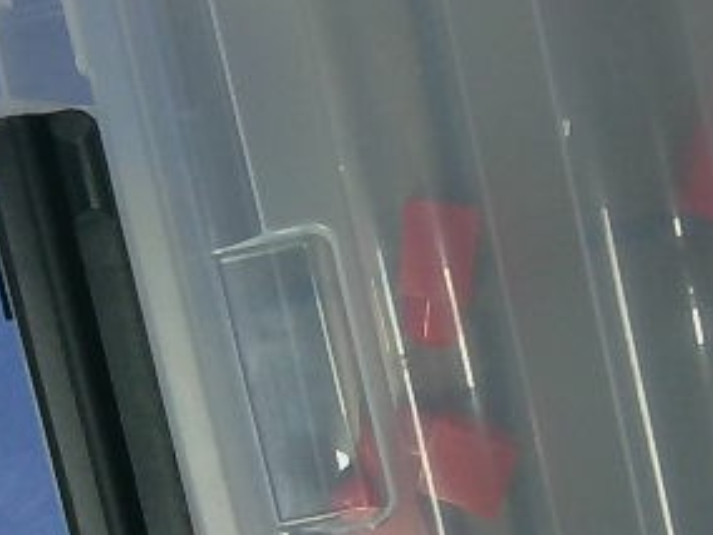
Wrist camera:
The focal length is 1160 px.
Prompt: How far do you reckon the surface at (11, 232) is from the surface at (111, 405)?
Response: 5.3 centimeters

Prompt: Judging from the image, how far is the surface at (8, 167) from the surface at (119, 370)?
Response: 6.1 centimeters

Prompt: Can you tell if the surface at (8, 167) is more than 60 centimeters away from the camera?
Response: No

Prompt: Give the depth of the surface at (119, 370) relative to the camera.
Response: 31.9 centimeters

Prompt: Guess how far the surface at (76, 282) is from the lens.
Response: 31.4 centimeters

Prompt: Distance of the surface at (111, 405) from the lens?
Response: 31.8 centimeters

